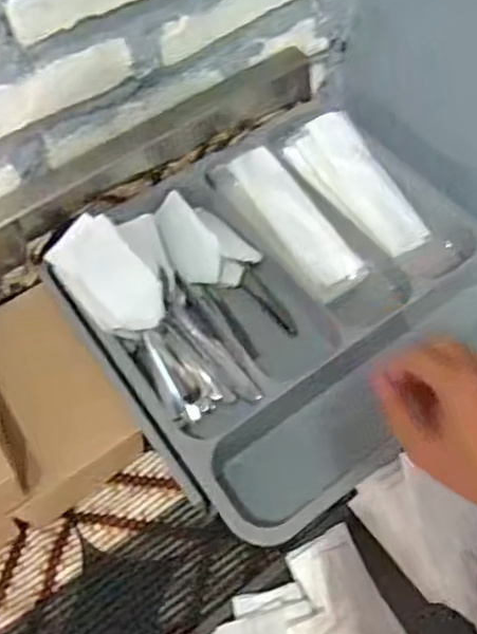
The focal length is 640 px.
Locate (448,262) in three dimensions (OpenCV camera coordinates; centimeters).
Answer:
(19.7, -5.1, 58.8)

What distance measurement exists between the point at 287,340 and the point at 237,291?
0.215 feet

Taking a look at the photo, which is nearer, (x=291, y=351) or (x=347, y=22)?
(x=291, y=351)

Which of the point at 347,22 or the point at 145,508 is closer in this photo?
the point at 145,508

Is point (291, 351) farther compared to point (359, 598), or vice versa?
point (291, 351)

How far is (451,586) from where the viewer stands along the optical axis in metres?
0.43

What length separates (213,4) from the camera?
57.0cm

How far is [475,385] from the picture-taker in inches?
13.90

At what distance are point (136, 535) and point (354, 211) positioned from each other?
33.1 centimetres

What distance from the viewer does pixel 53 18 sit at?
1.620 ft

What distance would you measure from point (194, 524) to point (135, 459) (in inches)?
2.93

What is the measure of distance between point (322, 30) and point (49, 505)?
519mm

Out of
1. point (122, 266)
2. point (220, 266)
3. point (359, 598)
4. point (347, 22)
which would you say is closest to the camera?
point (359, 598)

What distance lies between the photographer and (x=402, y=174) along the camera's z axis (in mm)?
598

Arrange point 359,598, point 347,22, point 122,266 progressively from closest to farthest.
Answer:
point 359,598 → point 122,266 → point 347,22

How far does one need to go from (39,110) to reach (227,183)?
0.567 feet

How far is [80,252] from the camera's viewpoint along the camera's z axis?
1.776 feet

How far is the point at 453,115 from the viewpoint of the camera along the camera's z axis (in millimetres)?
635

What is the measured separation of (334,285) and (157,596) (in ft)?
0.95

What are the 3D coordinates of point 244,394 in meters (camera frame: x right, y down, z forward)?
(0.006, 0.065, 0.543)

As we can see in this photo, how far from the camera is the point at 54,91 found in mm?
545

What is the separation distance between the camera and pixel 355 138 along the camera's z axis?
60.9 cm

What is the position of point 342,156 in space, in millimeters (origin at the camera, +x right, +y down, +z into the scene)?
(98, -151, 599)
